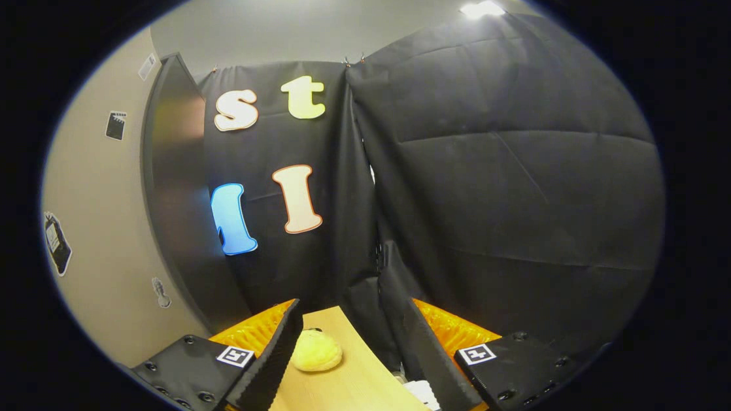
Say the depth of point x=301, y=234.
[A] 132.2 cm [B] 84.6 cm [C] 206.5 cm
[B] 84.6 cm

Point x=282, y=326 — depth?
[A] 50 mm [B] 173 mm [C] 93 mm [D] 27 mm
[C] 93 mm

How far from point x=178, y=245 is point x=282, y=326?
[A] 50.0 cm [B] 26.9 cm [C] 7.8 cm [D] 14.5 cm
[B] 26.9 cm

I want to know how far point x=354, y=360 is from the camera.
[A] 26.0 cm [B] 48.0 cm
[B] 48.0 cm

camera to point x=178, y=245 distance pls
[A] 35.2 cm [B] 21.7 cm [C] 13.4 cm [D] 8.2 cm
[B] 21.7 cm

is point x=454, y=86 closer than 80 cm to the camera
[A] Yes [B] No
[A] Yes

